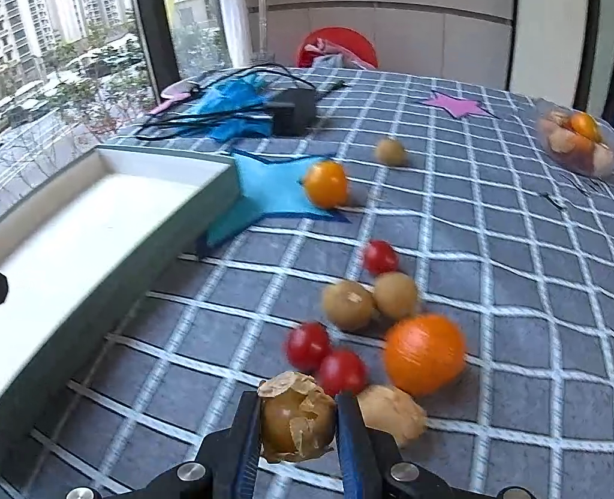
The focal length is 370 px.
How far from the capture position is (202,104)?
451 millimetres

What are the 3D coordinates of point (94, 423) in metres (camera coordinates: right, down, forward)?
(-0.114, 0.088, 0.157)

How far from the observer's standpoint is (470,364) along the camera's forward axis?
0.171 metres

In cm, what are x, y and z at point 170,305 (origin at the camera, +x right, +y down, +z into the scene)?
(-8.5, 3.3, 21.7)

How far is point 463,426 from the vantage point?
14.6cm

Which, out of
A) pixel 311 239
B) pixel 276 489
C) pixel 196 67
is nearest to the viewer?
pixel 276 489

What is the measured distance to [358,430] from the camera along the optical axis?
8.8cm

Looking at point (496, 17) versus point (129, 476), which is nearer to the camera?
point (129, 476)

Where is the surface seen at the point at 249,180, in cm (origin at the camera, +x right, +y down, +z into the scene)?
(-5.1, -6.3, 32.5)

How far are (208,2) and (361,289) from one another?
1920 millimetres

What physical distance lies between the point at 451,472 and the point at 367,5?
5.347 feet

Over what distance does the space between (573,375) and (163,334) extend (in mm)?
236

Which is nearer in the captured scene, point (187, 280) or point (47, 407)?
point (47, 407)

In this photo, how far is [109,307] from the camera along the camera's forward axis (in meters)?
0.193

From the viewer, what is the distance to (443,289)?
21.2 centimetres

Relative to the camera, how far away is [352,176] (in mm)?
317

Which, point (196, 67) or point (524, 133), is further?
point (196, 67)

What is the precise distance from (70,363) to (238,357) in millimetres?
98

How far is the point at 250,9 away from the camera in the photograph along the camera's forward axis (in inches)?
55.55

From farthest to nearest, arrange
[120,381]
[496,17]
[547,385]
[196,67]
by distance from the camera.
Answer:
[196,67] → [496,17] → [120,381] → [547,385]

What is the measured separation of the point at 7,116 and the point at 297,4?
1195 mm

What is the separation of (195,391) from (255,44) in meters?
1.703

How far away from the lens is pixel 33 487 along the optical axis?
124 millimetres
